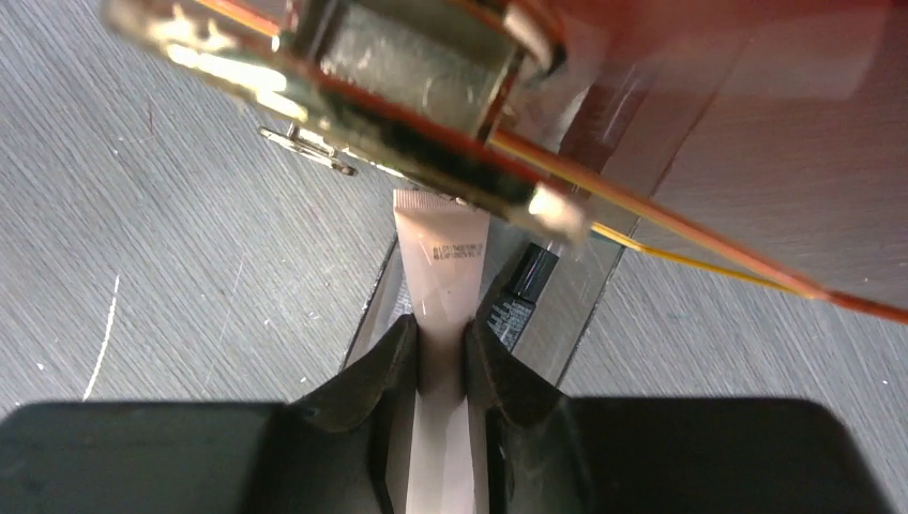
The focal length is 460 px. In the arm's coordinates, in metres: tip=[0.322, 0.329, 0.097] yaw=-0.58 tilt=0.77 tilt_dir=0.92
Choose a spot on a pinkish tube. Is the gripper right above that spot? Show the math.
Pinkish tube: pixel (441, 262)
Spot straight below the gripper: (438, 318)
Error right in the image ≈ 0.000 m
Error up in the image ≈ 0.020 m
Image right, in the arm's axes = (cos(yaw), sin(yaw)) = (cos(-0.58), sin(-0.58)) = (0.836, -0.548)
Image up, in the arm's axes = (-sin(yaw), cos(yaw)) = (0.548, 0.836)
Move = error right × image right + error up × image up = 0.000 × (0.836, -0.548) + 0.020 × (0.548, 0.836) = (0.011, 0.017) m
Target = tip + move = (0.322, 0.329) + (0.011, 0.017) = (0.333, 0.346) m
Length of the move = √(0.011² + 0.017²) = 0.02025 m
Lined up (within 0.02 m)? 0.02025 ≥ 0.02, so no
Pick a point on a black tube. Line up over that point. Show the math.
Black tube: pixel (524, 291)
Spot straight below the gripper: (438, 318)
Error right in the image ≈ 0.045 m
Error up in the image ≈ -0.004 m
Image right, in the arm's axes = (cos(yaw), sin(yaw)) = (cos(-0.58), sin(-0.58)) = (0.836, -0.548)
Image up, in the arm's axes = (-sin(yaw), cos(yaw)) = (0.548, 0.836)
Move = error right × image right + error up × image up = 0.045 × (0.836, -0.548) + (-0.004) × (0.548, 0.836) = (0.035, -0.028) m
Target = tip + move = (0.322, 0.329) + (0.035, -0.028) = (0.357, 0.301) m
Length of the move = √(0.035² + (-0.028)²) = 0.045 m
Already lined up (within 0.02 m)? 0.045 ≥ 0.02, so no
